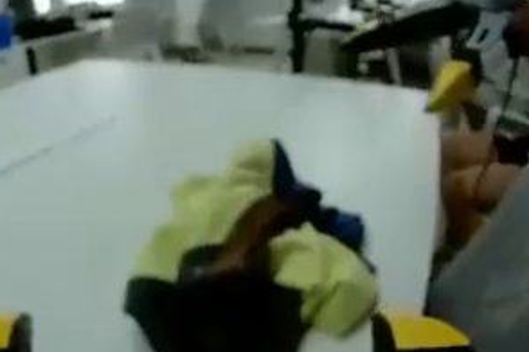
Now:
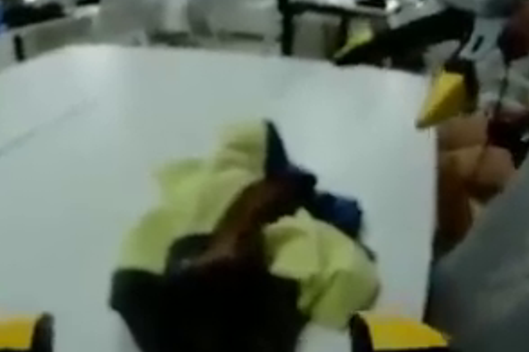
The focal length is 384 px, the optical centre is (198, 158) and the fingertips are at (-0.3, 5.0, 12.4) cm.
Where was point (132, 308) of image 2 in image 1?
[146, 313]
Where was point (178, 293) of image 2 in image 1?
[190, 300]
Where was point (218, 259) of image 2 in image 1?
[228, 269]
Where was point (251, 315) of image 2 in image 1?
[257, 321]
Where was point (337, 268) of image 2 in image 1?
[339, 279]
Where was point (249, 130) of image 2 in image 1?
[258, 149]
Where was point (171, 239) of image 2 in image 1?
[184, 250]
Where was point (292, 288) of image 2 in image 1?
[295, 297]
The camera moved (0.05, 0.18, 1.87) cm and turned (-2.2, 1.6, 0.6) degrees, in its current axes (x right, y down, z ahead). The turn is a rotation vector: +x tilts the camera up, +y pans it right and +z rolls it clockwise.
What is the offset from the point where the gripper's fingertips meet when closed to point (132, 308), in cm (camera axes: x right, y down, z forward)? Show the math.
Match in image 1: (146, 313)
Lens distortion: too large to triangulate
Estimated depth ≈ 21.7 cm
Right of the camera ≈ -4.0 cm
Down from the camera ≈ 9.0 cm
Offset = (right, down, depth) − fingertips = (-4.0, 9.0, 21.7) − (-0.3, 5.0, 12.4) = (-3.7, 4.0, 9.3) cm
Between the fingers? no
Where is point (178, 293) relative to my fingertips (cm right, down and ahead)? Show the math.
Match in image 1: (190, 300)
Lens distortion: small
With the camera's turn undone = (190, 300) rotated by (2.2, -1.6, -0.6) degrees = (181, 284)
Shift in y = 284 − 293 = -9 px, too small to triangulate
Estimated depth ≈ 21.5 cm
Right of the camera ≈ -1.2 cm
Down from the camera ≈ 7.9 cm
Offset = (right, down, depth) − fingertips = (-1.2, 7.9, 21.5) − (-0.3, 5.0, 12.4) = (-0.9, 2.9, 9.1) cm
Between the fingers? no
